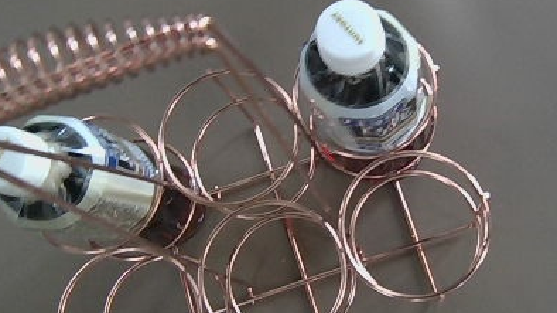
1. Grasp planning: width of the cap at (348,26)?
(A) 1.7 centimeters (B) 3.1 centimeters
B
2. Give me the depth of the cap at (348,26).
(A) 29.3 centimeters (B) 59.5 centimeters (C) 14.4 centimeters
A
